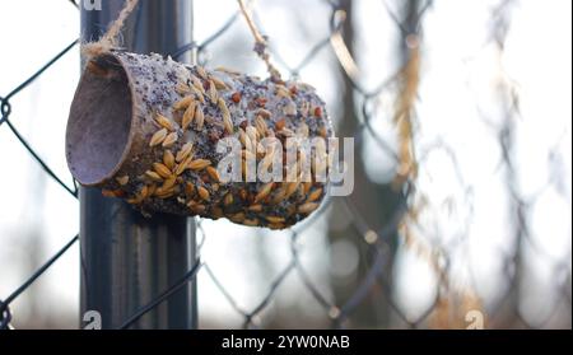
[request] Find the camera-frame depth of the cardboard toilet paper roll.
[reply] About 20.4 in.
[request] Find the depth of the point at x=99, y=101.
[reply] About 21.1 in.
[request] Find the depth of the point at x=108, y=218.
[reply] About 21.3 in.
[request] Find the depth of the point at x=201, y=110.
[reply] About 20.6 in.
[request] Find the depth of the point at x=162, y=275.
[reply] About 21.6 in.
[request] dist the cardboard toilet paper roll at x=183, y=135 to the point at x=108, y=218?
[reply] About 1.9 in.
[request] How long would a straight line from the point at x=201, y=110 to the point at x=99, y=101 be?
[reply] About 1.6 in.
